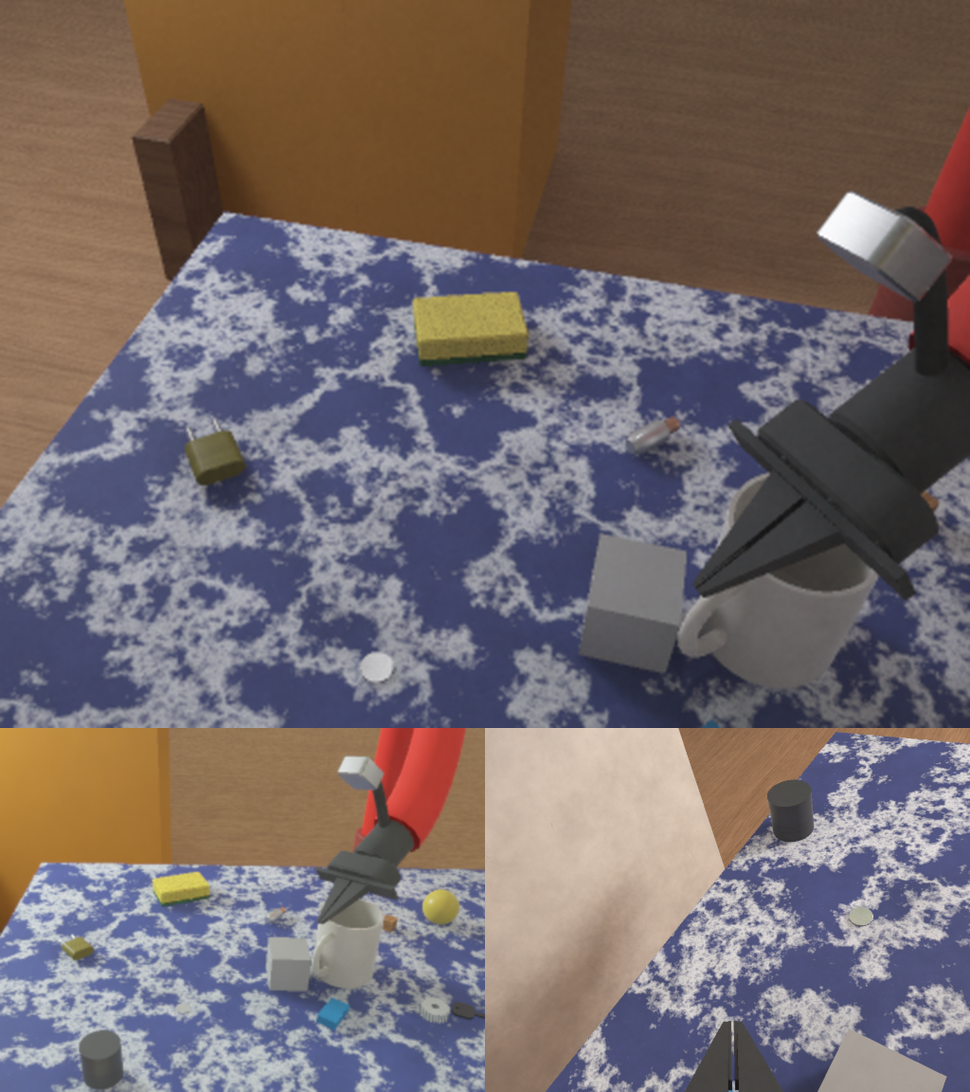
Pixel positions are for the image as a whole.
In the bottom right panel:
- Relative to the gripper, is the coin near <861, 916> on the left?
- no
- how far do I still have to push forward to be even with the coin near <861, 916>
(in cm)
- 17.0 cm along the approach axis.
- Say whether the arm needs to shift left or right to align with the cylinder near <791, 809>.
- Looks like right.
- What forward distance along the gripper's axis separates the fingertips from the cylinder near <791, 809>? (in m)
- Around 0.251 m forward.
